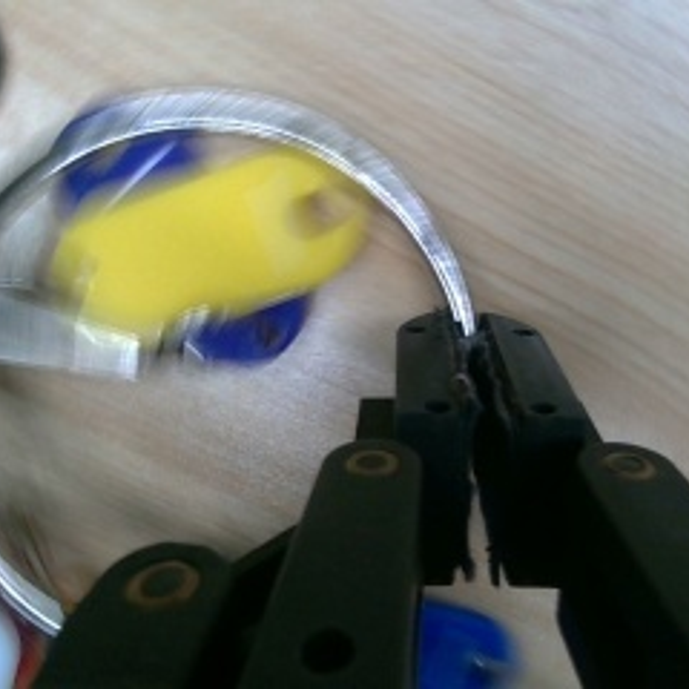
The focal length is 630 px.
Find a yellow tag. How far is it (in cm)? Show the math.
Location: (228, 239)
Endpoints: (71, 292), (366, 196)
Size in the image = √((366 - 71)² + (292 - 196)²) = 310 px
Actual size ≈ 4.6 cm
Distance = focal length · actual size / size in the image = 630 · 4.6 / 310 = 9.3 cm
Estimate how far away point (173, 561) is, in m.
0.060
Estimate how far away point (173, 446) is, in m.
0.114
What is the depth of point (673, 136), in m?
0.099
